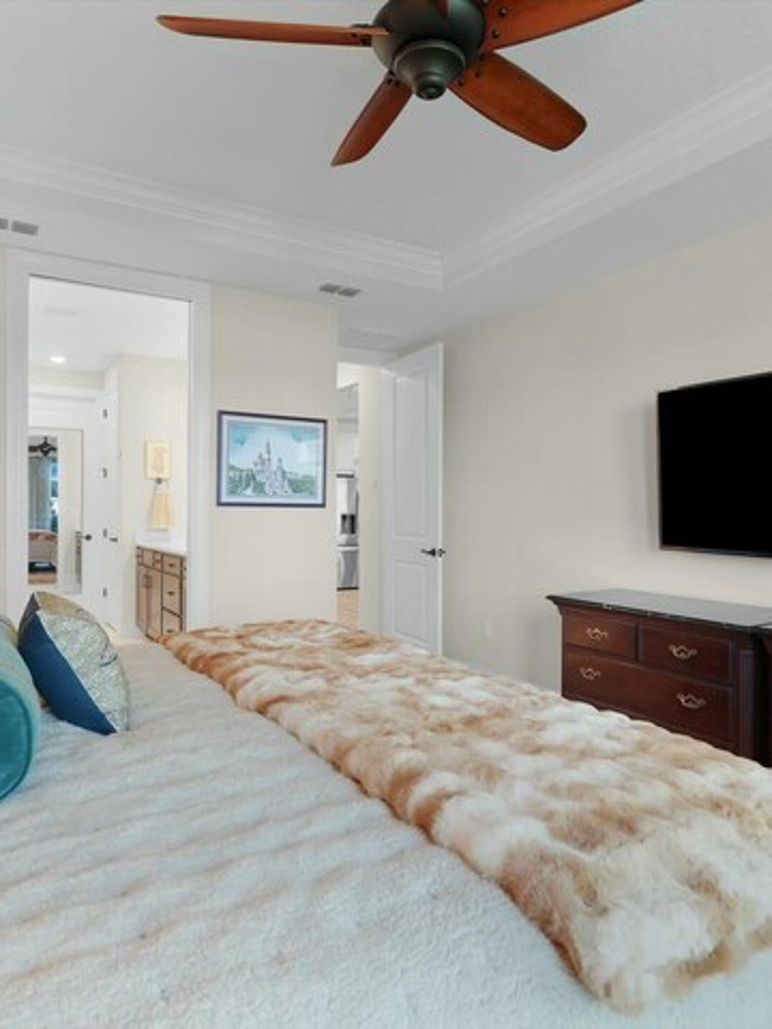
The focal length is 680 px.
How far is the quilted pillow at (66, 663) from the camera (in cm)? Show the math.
Edge pixels: (41, 591), (107, 735)
Physical size: about 35.8 cm
Size in the image = sqrt((107 - 41)^2 + (735 - 591)^2) = 158 px
Distance = focal length * physical size / size in the image = 680 * 35.8 / 158 = 154.1 cm
